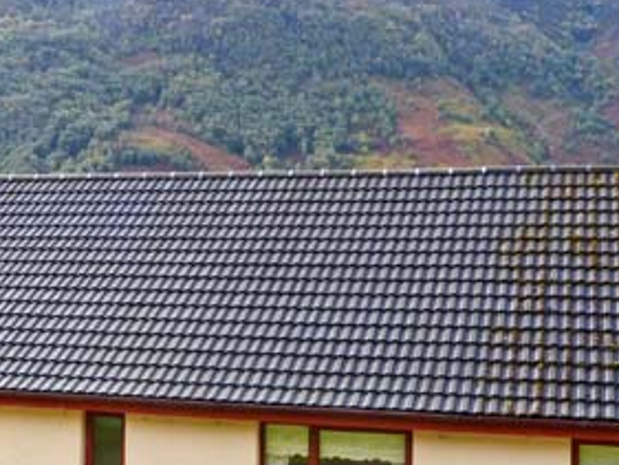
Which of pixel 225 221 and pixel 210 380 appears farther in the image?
pixel 225 221

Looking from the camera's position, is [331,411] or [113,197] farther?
[113,197]

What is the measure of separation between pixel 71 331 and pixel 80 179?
4225 mm

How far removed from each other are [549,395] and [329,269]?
3.72 meters

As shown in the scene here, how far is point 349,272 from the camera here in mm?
15153

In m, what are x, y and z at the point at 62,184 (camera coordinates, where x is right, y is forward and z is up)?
(-3.97, 18.34, 0.79)

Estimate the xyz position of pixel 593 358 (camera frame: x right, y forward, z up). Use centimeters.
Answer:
(310, 1307, -139)

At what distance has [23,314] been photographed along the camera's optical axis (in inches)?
601

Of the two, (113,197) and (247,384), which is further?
(113,197)

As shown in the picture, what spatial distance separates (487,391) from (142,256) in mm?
5607

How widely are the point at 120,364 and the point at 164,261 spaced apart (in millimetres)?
2314

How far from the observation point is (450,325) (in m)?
13.9

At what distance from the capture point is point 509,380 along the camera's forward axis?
12910 millimetres

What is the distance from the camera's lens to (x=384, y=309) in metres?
14.4

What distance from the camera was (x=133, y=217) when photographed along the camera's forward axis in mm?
17082

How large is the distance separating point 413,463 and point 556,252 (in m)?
3.55

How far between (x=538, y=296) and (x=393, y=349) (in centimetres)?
190

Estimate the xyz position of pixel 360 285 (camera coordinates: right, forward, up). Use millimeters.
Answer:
(637, 14879, -678)

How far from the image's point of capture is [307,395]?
13.1 metres

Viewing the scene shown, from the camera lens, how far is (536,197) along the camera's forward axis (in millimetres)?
15943

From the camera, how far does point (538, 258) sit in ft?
48.3
